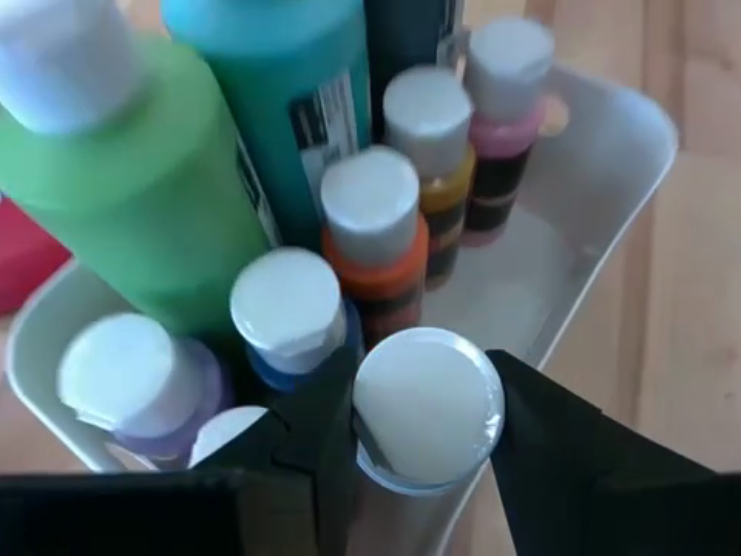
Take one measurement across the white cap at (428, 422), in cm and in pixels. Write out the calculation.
Physical size: about 2.9 cm
Opposite edges: (428, 328), (428, 491)
Size in the image = 491 - 328 = 163 px
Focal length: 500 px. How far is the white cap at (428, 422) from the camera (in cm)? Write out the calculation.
Depth = focal length * physical size / size in the image = 500 * 2.9 / 163 = 8.9 cm
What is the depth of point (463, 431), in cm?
8.7
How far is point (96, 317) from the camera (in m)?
0.161
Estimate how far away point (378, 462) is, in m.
0.088
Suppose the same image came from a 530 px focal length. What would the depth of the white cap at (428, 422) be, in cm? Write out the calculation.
Depth = focal length * physical size / size in the image = 530 * 2.9 / 163 = 9.4 cm
